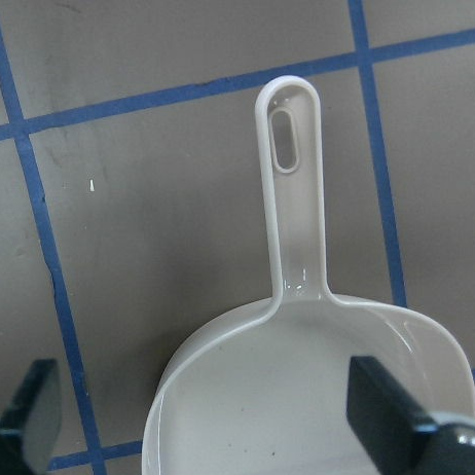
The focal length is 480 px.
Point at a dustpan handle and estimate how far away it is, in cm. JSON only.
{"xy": [287, 103], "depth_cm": 32.6}
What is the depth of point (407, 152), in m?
0.33
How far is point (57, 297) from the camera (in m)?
0.34
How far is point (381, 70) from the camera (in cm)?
32.6
